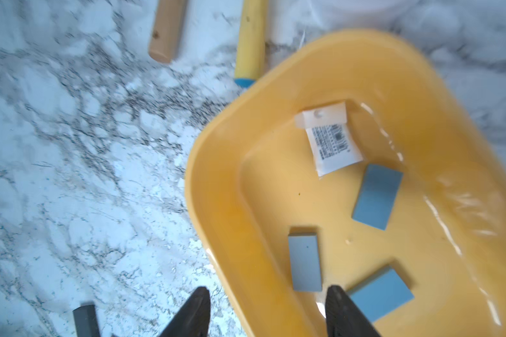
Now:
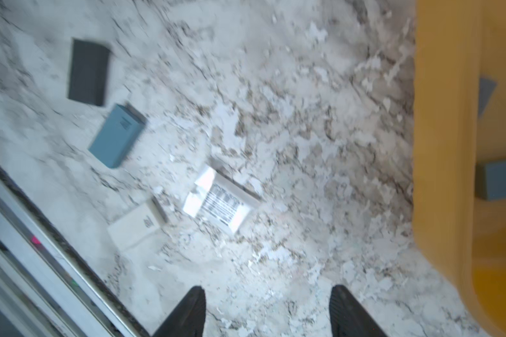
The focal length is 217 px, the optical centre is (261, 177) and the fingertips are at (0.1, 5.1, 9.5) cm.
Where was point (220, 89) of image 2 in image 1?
[157, 304]
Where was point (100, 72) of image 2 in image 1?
[91, 322]
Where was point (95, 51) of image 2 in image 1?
[85, 310]
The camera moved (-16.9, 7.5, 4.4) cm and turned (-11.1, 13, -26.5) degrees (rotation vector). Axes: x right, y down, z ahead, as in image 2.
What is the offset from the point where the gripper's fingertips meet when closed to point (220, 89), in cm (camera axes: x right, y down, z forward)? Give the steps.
In image 1: (157, 304)
Lens distortion: small
Without the rotation = (157, 304) rotated by (11.1, -13, 26.5) degrees = (56, 196)
Disparity in x = 56 - 220 = -164 px
Pixels from centre = 56 - 261 = -205 px
Depth = (focal length * move right - pixels from centre * move ahead) / disparity = (217 * (-16.9) - (-205) * 4.4) / (-164) = (-3667.3 - (-902)) / (-164) = -2765.3 / (-164) = 16.9 cm
Right of the camera: about -3.2 cm
Down from the camera: about -6.3 cm
From the fingertips = (right, down, depth) - fingertips = (-3.2, -6.3, 16.9) - (0.1, 5.1, 9.5) = (-3.3, -11.4, 7.4) cm
Would the fingertips close on that exact spot? no
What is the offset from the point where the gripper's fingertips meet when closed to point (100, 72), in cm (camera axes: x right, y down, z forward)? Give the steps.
In image 1: (91, 322)
Lens distortion: small
Without the rotation = (91, 322) rotated by (11.1, -13, 26.5) degrees = (-38, 183)
Disparity in x = -38 - 100 = -138 px
Pixels from centre = -38 - 261 = -299 px
Depth = (focal length * move right - pixels from centre * move ahead) / disparity = (217 * (-16.9) - (-299) * 4.4) / (-138) = (-3667.3 - (-1315.6)) / (-138) = -2351.7 / (-138) = 17.0 cm
Right of the camera: about -12.7 cm
Down from the camera: about -7.7 cm
From the fingertips = (right, down, depth) - fingertips = (-12.7, -7.7, 17.0) - (0.1, 5.1, 9.5) = (-12.8, -12.8, 7.5) cm
Would the fingertips close on that exact spot? no
